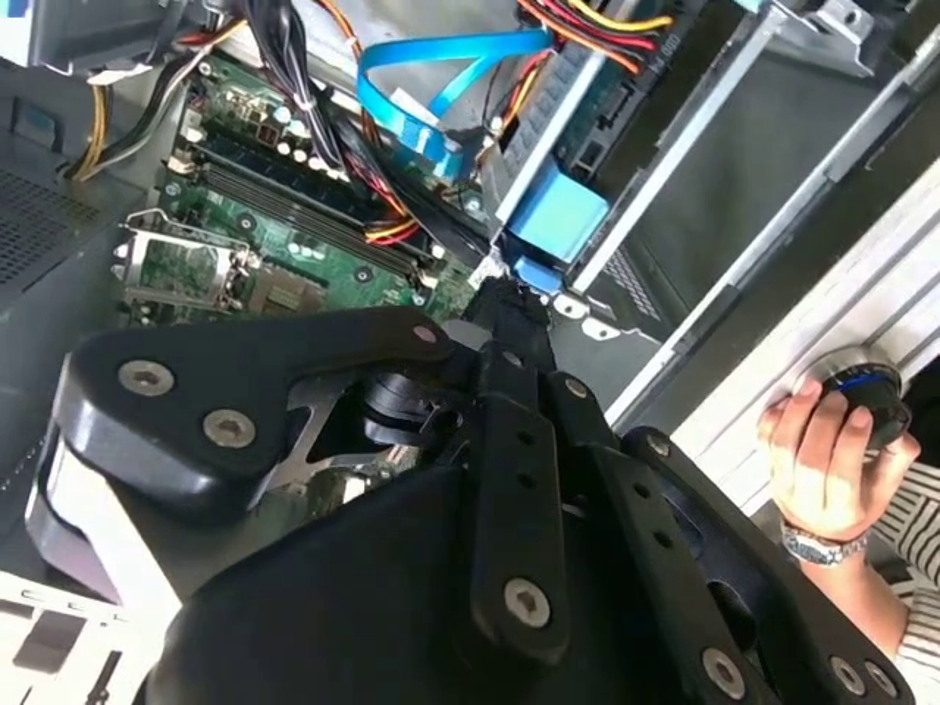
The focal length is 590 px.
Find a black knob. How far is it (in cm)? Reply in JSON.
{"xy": [870, 385], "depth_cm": 41.3}
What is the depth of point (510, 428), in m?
0.092
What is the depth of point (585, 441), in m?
0.109
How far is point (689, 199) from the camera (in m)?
0.291
